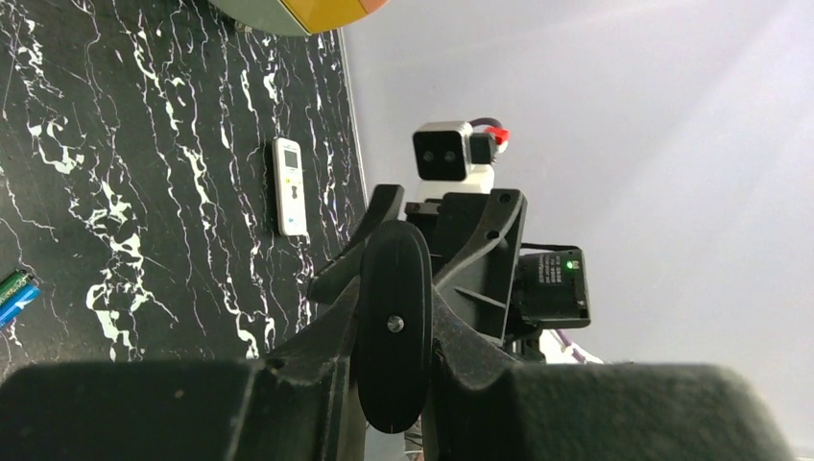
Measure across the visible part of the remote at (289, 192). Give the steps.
Actual size ≈ 13.2 cm
Edge pixels: (286, 140), (293, 235)
Apparent size = sqrt((293 - 286)^2 + (235 - 140)^2) = 95 px
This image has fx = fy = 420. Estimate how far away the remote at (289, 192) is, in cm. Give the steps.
Distance = focal length * actual size / apparent size = 420 * 13.2 / 95 = 58.4 cm
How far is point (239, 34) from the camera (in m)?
0.528
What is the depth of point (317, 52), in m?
0.702
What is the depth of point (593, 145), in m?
0.717
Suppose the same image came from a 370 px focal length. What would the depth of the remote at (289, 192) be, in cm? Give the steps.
Distance = focal length * actual size / apparent size = 370 * 13.2 / 95 = 51.4 cm
